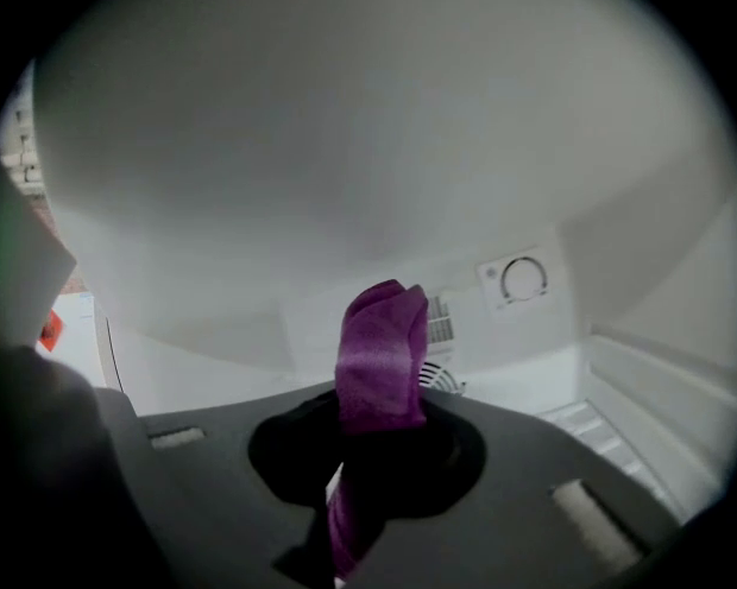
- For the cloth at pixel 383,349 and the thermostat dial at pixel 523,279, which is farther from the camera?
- the thermostat dial
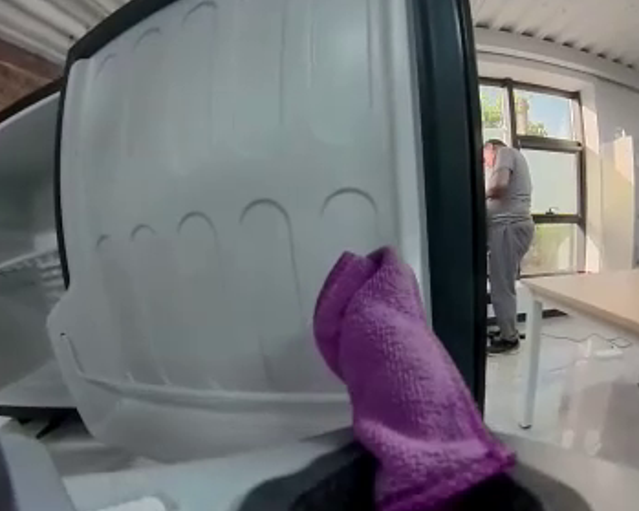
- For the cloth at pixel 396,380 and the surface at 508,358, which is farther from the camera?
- the surface at 508,358
